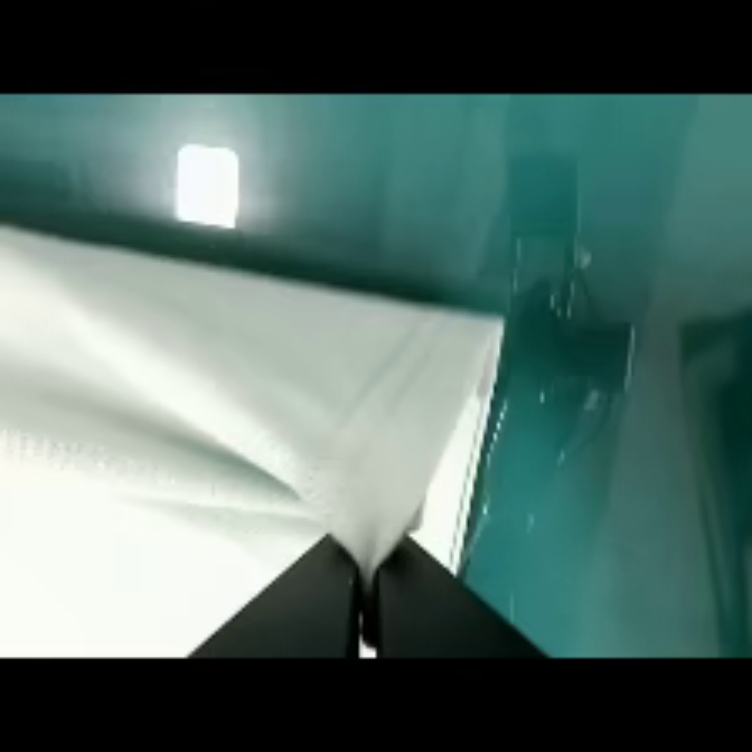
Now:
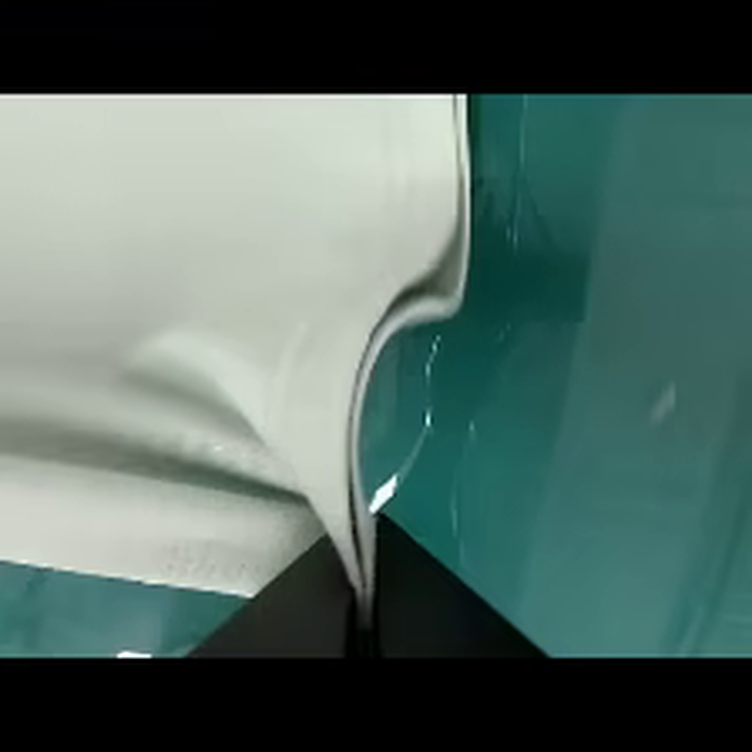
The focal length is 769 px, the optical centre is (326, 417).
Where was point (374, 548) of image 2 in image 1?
on the gripper
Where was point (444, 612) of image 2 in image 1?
on the gripper
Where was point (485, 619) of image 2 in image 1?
on the gripper
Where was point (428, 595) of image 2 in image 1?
on the gripper
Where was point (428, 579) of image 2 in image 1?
on the gripper
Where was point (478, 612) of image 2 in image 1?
on the gripper
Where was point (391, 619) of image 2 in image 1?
on the gripper
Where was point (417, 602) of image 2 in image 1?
on the gripper
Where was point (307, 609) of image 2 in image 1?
on the gripper
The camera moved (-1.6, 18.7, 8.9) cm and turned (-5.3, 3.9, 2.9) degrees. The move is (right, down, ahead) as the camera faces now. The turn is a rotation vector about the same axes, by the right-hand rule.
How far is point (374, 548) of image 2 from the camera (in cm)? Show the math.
Same point in image 1: it moves with the camera, so can't triangulate
Estimated depth: about 15.0 cm
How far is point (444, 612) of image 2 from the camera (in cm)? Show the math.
Same point in image 1: it moves with the camera, so can't triangulate
Estimated depth: about 11.9 cm
